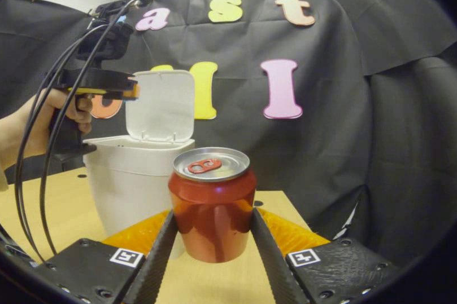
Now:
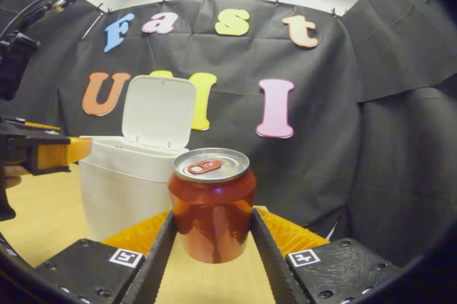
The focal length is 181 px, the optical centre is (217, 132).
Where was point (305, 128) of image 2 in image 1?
[315, 106]
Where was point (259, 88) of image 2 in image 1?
[261, 70]
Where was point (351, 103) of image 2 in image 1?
[358, 77]
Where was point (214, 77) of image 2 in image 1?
[215, 65]
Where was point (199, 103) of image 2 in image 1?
[202, 92]
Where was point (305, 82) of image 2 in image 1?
[308, 60]
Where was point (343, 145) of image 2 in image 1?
[355, 122]
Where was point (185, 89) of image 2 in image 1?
[184, 80]
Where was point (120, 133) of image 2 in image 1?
[125, 132]
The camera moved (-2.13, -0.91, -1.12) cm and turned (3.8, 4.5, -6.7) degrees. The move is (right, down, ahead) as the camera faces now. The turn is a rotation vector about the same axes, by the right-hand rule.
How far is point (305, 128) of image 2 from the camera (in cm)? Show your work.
Match in image 1: (315, 106)
Lens distortion: too large to triangulate
Depth ≈ 74.2 cm
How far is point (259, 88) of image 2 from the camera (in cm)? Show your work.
Match in image 1: (261, 70)
Lens distortion: too large to triangulate
Depth ≈ 78.8 cm
